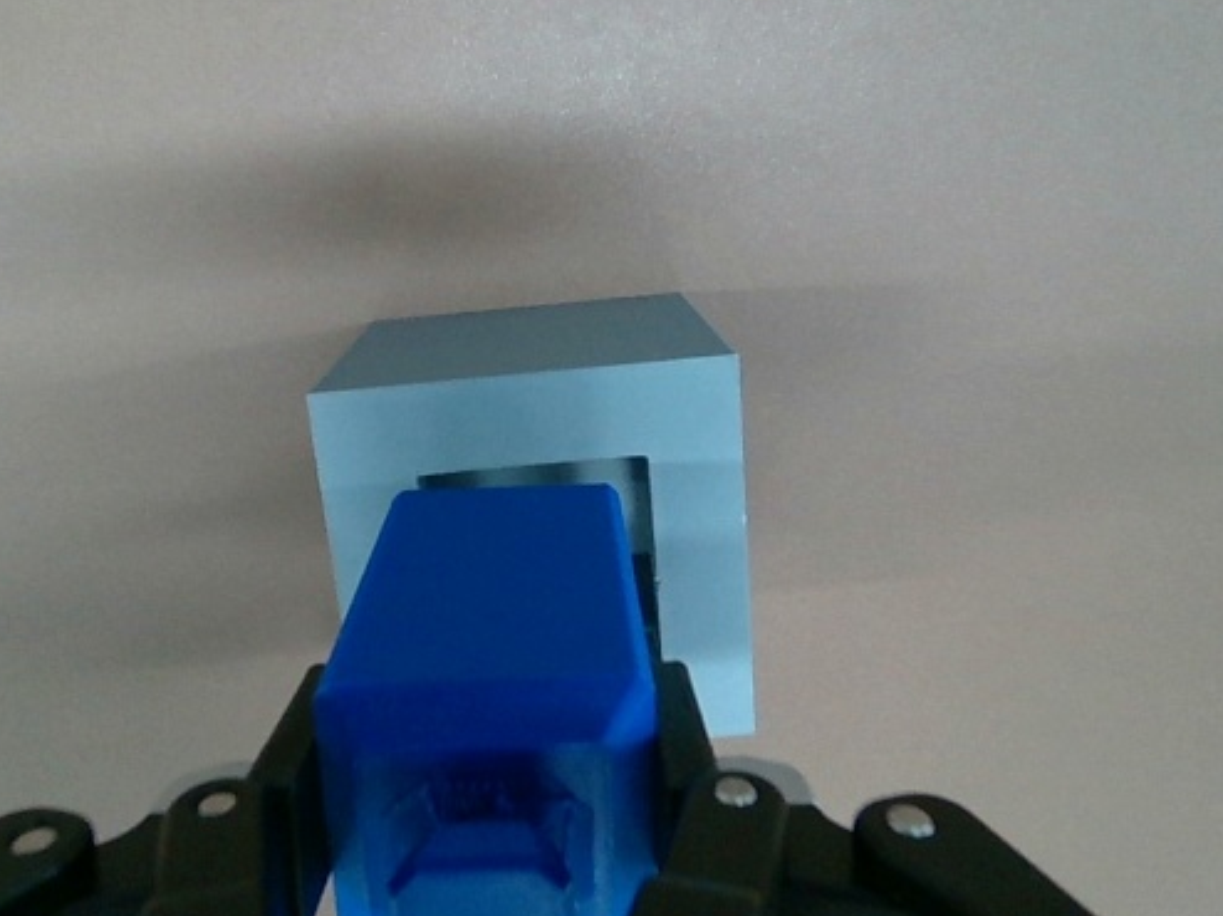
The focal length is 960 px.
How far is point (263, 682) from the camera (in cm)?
29.7
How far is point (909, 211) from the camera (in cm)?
27.2
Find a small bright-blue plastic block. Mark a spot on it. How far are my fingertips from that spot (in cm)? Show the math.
Where the fingertips would meet: pixel (505, 686), depth ≈ 15.5 cm
Small bright-blue plastic block: pixel (486, 691), depth ≈ 12.9 cm
Ahead = object depth - fingertip depth = 12.9 - 15.5 = -2.6 cm
Right of the fingertips ≈ -0.1 cm
Down from the fingertips ≈ -0.8 cm
Total distance = √(ahead² + right² + down²) = √((-2.6)² + (-0.1)² + (-0.8)²) = 2.7 cm
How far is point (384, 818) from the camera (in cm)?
12.6
